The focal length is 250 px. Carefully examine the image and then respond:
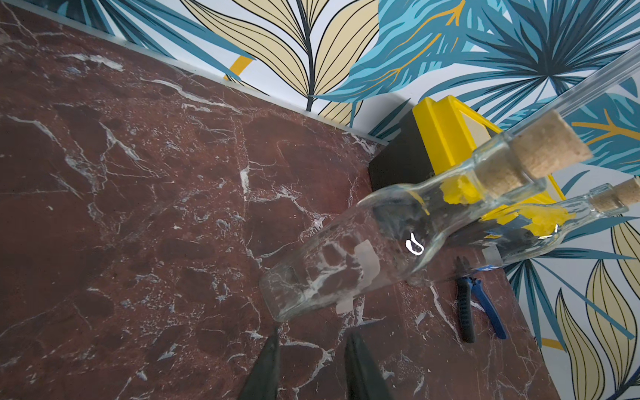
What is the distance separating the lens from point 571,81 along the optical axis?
57.9 cm

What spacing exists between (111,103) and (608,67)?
906 mm

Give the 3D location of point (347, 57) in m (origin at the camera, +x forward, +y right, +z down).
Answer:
(0.441, 0.046, -0.232)

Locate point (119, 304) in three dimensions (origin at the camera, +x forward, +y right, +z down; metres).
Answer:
(0.214, -0.176, 0.086)

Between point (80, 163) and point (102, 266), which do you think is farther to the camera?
point (80, 163)

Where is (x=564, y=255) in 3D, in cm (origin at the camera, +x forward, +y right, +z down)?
(58.0, 54.8, 11.7)

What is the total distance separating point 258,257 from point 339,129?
316 mm

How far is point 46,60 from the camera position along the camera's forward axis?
269mm

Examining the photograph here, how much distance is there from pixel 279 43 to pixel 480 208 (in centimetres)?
39.0

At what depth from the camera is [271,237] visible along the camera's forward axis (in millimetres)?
324

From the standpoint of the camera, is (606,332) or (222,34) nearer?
(222,34)

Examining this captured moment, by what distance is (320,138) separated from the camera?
47.1cm

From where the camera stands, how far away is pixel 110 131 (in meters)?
0.273

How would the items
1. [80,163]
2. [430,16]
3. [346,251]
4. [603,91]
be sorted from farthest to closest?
1. [603,91]
2. [430,16]
3. [80,163]
4. [346,251]

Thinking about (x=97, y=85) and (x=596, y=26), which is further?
(x=596, y=26)

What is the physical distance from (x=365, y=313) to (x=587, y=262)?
54.0cm

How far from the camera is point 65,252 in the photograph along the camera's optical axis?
21.0cm

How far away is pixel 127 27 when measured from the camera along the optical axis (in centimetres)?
34.4

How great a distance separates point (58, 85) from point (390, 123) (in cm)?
55.8

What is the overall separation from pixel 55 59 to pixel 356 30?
1.296 ft

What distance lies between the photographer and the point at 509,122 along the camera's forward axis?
0.663 meters

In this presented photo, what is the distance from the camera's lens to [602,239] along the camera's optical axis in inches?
21.12

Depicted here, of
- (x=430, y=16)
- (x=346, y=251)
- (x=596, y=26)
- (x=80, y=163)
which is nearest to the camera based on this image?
(x=346, y=251)
